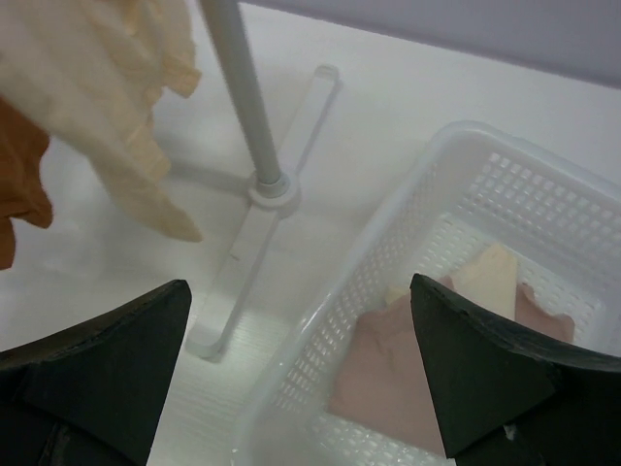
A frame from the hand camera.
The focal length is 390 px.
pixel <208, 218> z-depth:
43 cm
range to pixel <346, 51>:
52 cm
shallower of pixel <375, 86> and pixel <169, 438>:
pixel <169, 438>
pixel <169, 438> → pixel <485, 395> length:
34 cm
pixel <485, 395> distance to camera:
8 cm
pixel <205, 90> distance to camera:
50 cm
